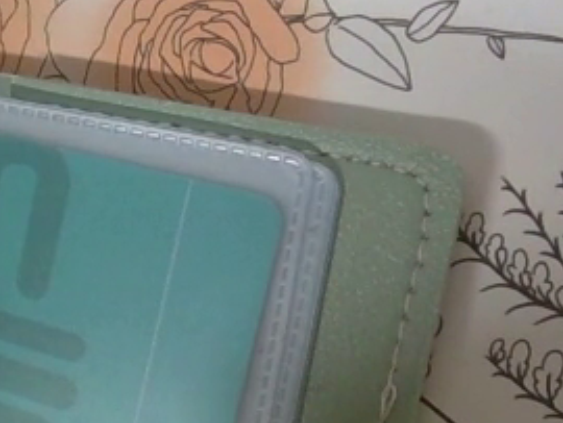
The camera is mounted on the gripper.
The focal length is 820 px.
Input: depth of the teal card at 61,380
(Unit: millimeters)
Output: 98 millimeters
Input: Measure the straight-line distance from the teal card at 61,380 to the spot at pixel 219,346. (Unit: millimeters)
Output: 21 millimeters
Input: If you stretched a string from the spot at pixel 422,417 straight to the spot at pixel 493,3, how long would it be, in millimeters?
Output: 47 millimeters
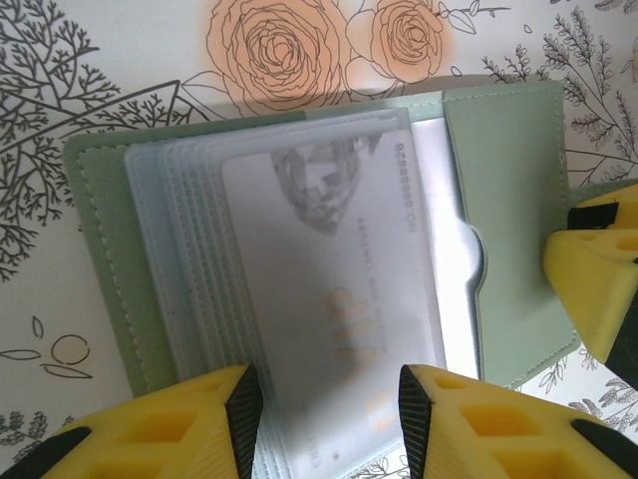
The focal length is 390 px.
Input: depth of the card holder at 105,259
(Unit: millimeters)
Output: 90 millimeters
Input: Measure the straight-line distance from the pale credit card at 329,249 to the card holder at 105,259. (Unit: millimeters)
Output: 54 millimeters
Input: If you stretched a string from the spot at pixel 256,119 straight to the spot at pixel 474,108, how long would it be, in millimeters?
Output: 70 millimeters
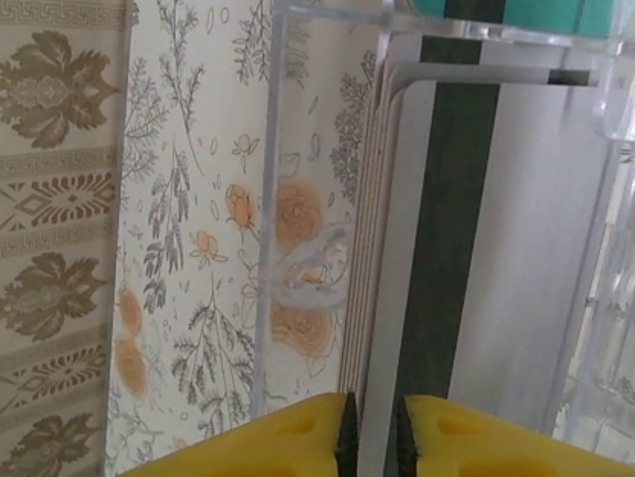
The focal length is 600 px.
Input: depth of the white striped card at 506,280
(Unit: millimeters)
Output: 123 millimeters
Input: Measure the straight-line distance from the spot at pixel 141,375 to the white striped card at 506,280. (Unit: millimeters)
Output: 313 millimeters
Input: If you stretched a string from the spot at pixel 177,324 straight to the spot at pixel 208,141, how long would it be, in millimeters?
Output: 112 millimeters
